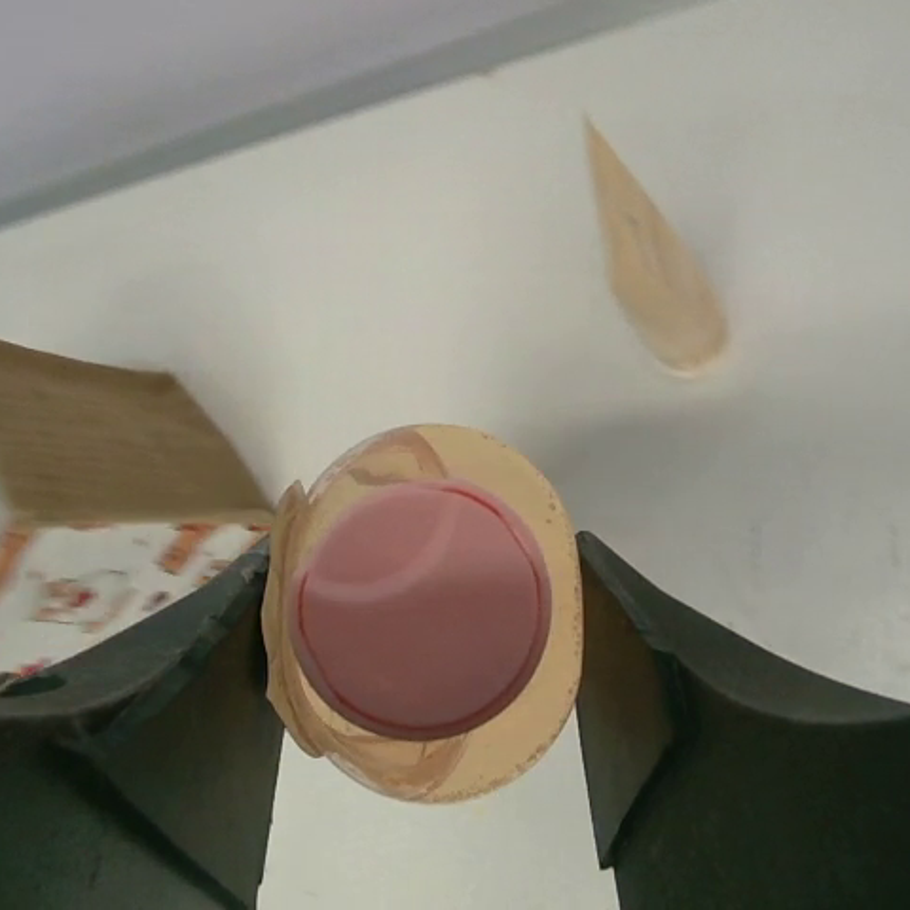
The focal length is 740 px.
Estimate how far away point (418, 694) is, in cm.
9.8
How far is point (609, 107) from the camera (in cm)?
34.9
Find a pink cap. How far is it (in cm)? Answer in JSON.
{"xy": [419, 605], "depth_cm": 9.9}
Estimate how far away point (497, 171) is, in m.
0.374
